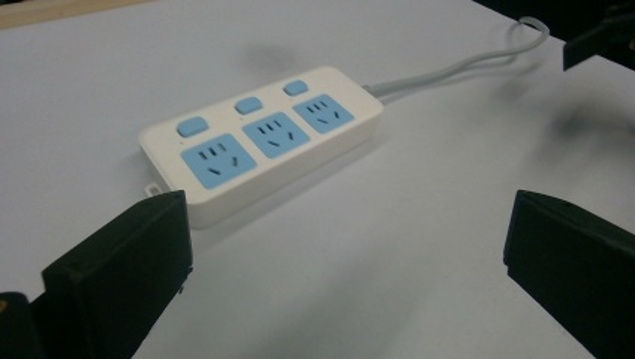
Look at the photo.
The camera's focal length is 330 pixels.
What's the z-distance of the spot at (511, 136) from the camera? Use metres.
0.305 metres
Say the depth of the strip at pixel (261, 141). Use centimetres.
20.9 centimetres
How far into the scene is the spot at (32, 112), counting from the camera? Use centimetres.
23.4 centimetres
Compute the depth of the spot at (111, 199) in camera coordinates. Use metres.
0.200 metres
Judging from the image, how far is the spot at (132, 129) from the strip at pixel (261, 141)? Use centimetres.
10.5 centimetres
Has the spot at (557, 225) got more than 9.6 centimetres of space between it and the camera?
no
